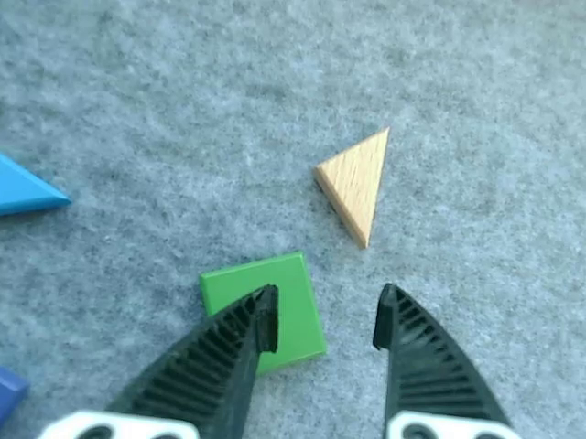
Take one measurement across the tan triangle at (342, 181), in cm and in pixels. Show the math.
True span ≈ 2.3 cm
Opposite edges: (316, 177), (377, 188)
Apparent span = √((377 − 316)² + (188 − 177)²) = 62 px
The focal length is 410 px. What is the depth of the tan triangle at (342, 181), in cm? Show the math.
Distance = focal length × true span ÷ apparent span = 410 × 2.3 ÷ 62 = 15.2 cm
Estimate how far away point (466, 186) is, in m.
0.170
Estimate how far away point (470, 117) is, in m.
0.178
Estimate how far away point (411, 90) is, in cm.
17.5
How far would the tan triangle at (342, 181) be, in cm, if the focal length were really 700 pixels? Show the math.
Distance = focal length × true span ÷ apparent span = 700 × 2.3 ÷ 62 = 26.0 cm
